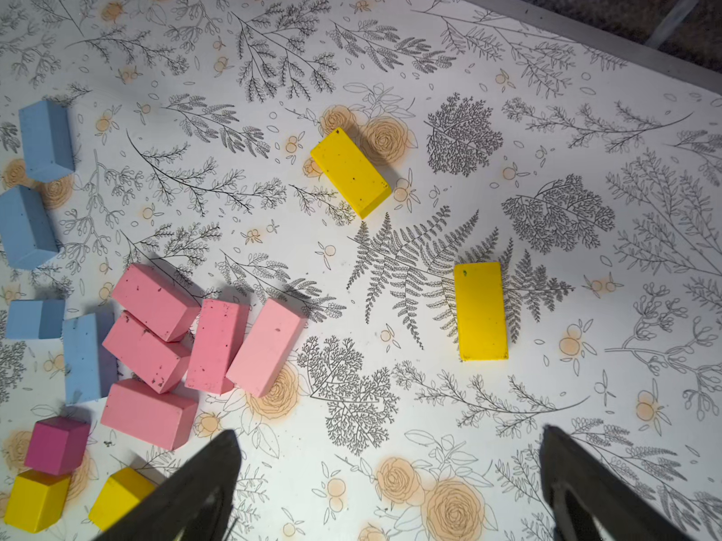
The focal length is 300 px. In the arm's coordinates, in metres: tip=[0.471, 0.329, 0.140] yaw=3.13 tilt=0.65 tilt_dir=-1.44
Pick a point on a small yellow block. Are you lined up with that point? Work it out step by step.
Small yellow block: pixel (36, 501)
Going straight down, the gripper lands at: (406, 382)
Gap right in the image ≈ -0.263 m
Gap up in the image ≈ -0.078 m
Image right, in the arm's axes = (cos(yaw), sin(yaw)) = (cos(3.13), sin(3.13)) = (-1.000, 0.012)
Image up, in the arm's axes = (-sin(yaw), cos(yaw)) = (-0.012, -1.000)
Move = gap right · image right + gap up · image up = -0.263 · (-1.000, 0.012) + (-0.078) · (-0.012, -1.000) = (0.264, 0.075) m
New position = tip + move = (0.471, 0.329) + (0.264, 0.075) = (0.735, 0.404) m
Distance to move = √(0.264² + 0.075²) = 0.274 m
Lined up (within 0.02 m)? 0.274 ≥ 0.02, so no
